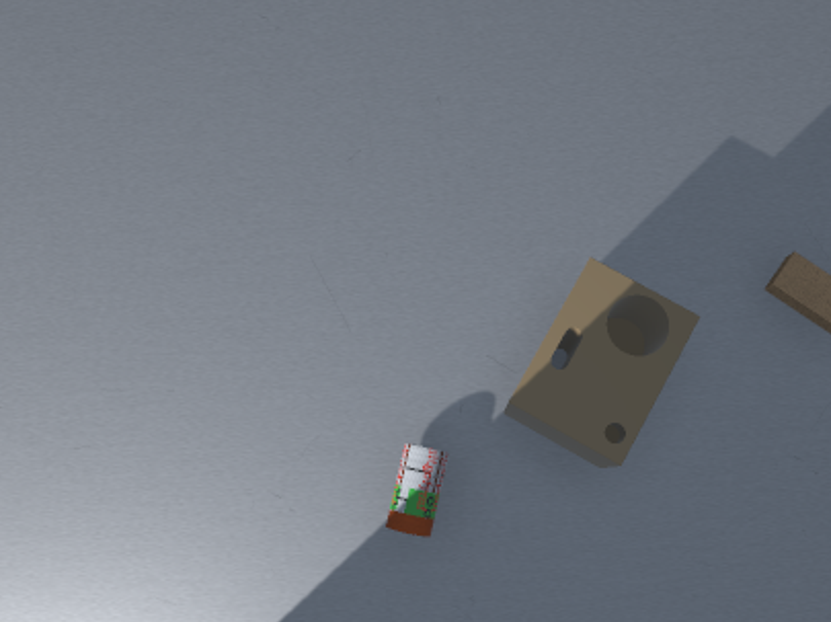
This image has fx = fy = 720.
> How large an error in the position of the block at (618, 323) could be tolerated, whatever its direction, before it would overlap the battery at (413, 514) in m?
approximately 0.051 metres
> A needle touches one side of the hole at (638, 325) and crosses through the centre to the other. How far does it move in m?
approximately 0.042 metres
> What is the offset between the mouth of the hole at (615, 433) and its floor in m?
approximately 0.019 metres
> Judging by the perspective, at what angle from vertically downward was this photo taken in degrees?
approximately 14°
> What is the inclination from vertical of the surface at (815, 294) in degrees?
approximately 89°
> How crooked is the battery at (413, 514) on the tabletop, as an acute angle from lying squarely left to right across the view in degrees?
approximately 77°
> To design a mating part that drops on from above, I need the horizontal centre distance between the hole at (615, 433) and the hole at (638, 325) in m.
approximately 0.073 metres
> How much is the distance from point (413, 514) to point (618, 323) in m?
approximately 0.209 metres
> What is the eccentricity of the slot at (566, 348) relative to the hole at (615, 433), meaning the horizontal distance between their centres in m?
approximately 0.063 metres
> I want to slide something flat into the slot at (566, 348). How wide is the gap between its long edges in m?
approximately 0.012 metres
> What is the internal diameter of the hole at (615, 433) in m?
approximately 0.014 metres
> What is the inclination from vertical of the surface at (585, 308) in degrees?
approximately 90°
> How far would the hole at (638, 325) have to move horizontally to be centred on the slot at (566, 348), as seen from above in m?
approximately 0.050 metres
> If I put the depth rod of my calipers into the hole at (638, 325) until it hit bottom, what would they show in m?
approximately 0.068 metres
